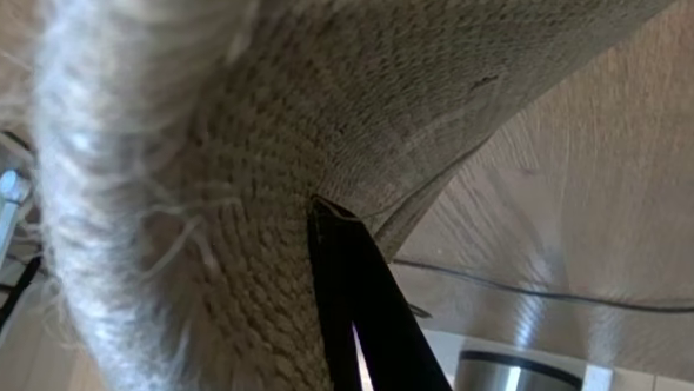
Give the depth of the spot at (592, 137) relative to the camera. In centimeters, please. about 61.2 centimeters
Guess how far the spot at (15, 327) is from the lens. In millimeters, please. about 1994 millimeters
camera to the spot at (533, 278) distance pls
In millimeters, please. about 980 millimeters
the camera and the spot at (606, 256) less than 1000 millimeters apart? yes
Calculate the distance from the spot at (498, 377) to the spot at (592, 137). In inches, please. about 38.1 inches
